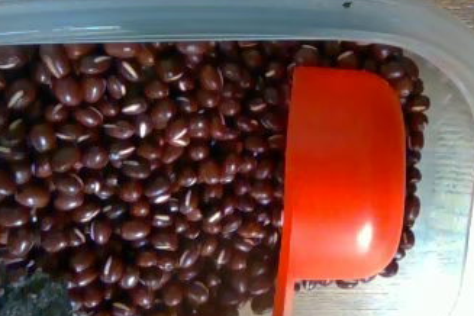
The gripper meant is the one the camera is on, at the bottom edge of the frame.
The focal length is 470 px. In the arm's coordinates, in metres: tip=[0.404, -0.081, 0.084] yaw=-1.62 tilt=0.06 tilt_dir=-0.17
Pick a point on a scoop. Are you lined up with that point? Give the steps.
Scoop: pixel (344, 150)
Going straight down, the gripper lands at: (302, 250)
Offset right in the image ≈ 0.009 m
Offset up in the image ≈ 0.022 m
Image right, in the arm's axes = (cos(yaw), sin(yaw)) = (cos(-1.62), sin(-1.62)) = (-0.049, -0.999)
Image up, in the arm's axes = (-sin(yaw), cos(yaw)) = (0.999, -0.049)
Move = offset right × image right + offset up × image up = 0.009 × (-0.049, -0.999) + 0.022 × (0.999, -0.049) = (0.022, -0.010) m
Goal = tip + move = (0.404, -0.081) + (0.022, -0.010) = (0.426, -0.091) m
Length of the move = √(0.022² + (-0.010)²) = 0.024 m
Lined up (within 0.02 m)? 0.024 ≥ 0.02, so no
